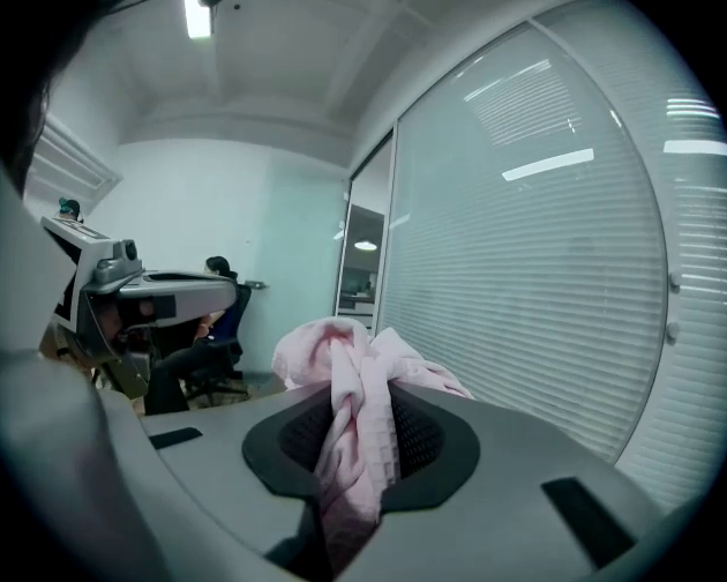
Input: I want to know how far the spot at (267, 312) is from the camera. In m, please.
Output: 1.641
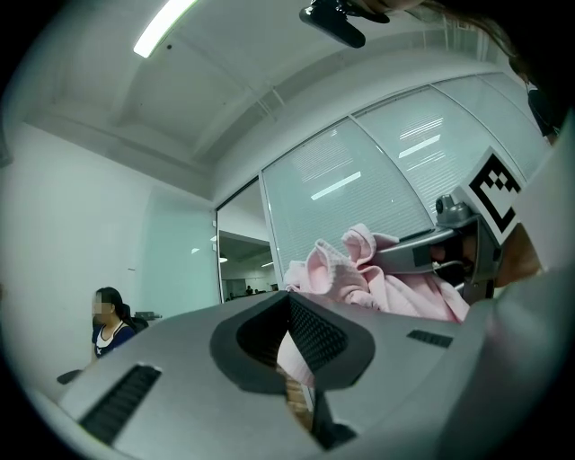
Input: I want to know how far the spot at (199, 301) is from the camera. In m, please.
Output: 1.241
